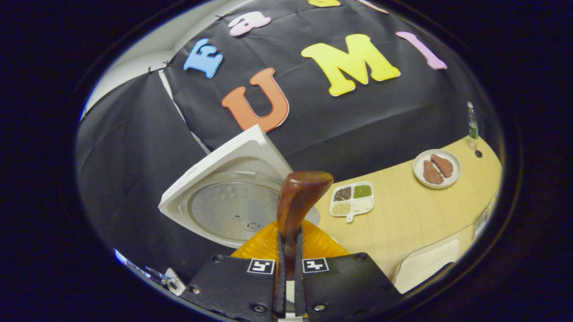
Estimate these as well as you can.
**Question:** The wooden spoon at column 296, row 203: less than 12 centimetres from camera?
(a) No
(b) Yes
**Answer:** b

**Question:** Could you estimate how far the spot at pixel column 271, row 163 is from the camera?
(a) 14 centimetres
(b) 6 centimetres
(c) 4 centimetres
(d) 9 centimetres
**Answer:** a

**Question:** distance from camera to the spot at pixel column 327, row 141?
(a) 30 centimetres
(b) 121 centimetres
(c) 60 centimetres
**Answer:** c

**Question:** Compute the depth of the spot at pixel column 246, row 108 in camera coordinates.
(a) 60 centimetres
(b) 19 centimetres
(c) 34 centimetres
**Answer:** a

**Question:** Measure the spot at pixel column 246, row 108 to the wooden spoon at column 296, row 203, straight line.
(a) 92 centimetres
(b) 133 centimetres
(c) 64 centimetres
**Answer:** c

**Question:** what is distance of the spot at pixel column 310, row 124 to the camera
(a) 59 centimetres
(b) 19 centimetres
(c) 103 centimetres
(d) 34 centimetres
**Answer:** a

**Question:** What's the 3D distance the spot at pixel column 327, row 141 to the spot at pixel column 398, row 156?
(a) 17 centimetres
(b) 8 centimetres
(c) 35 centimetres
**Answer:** c

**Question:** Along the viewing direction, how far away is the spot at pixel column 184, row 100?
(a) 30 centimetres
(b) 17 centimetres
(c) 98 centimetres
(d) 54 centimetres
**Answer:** d

